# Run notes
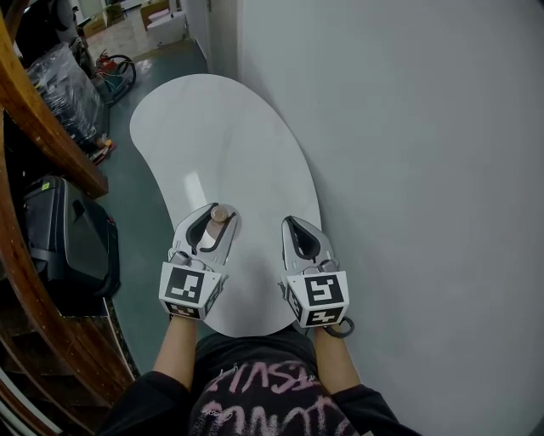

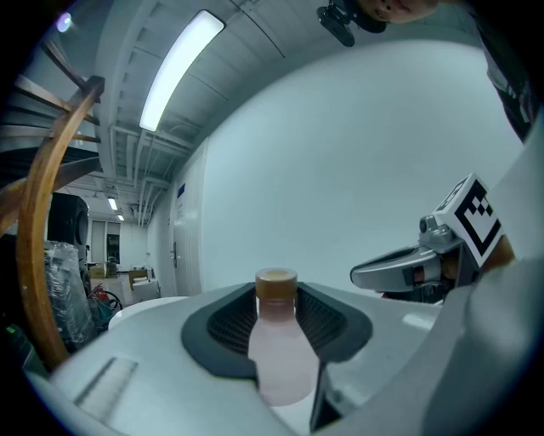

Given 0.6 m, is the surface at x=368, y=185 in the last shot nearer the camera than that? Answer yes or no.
yes
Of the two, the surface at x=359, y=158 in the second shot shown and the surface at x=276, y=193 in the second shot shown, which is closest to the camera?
the surface at x=359, y=158 in the second shot shown
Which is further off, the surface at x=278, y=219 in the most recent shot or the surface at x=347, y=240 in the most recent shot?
the surface at x=278, y=219 in the most recent shot
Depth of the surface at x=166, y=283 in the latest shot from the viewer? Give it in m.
1.60 m
